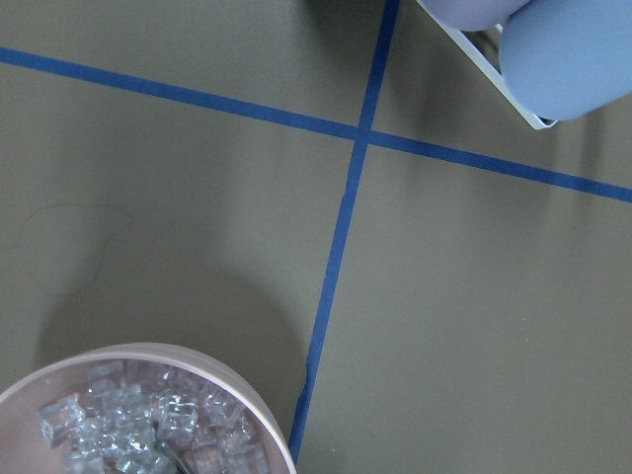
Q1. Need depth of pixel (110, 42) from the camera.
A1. 12.6 inches

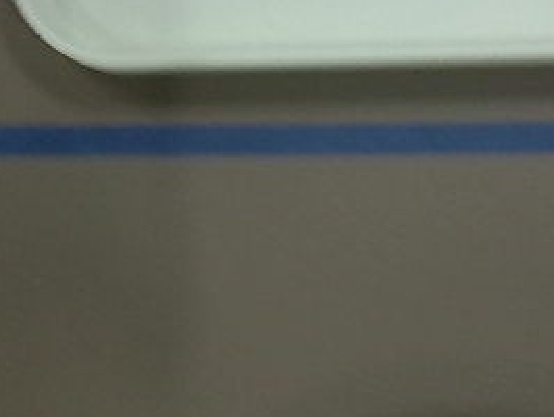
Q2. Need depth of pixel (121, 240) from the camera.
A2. 11.4 inches

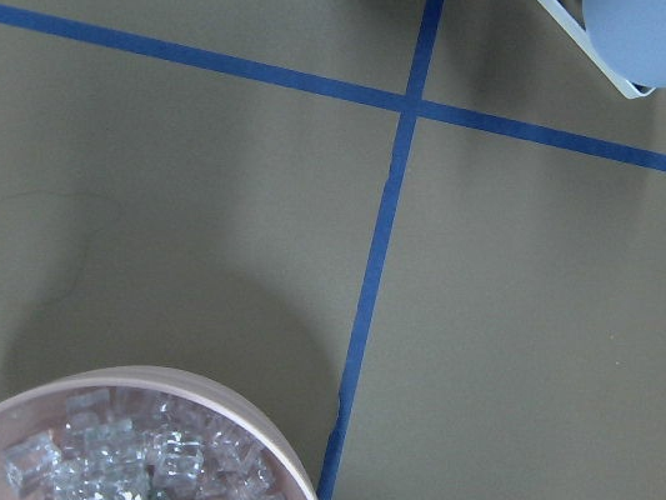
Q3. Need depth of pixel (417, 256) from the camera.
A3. 13.8 inches

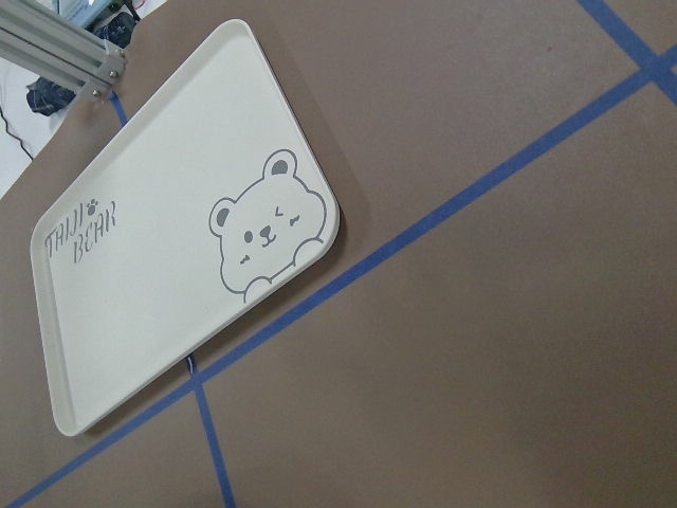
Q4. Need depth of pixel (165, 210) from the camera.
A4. 18.8 inches

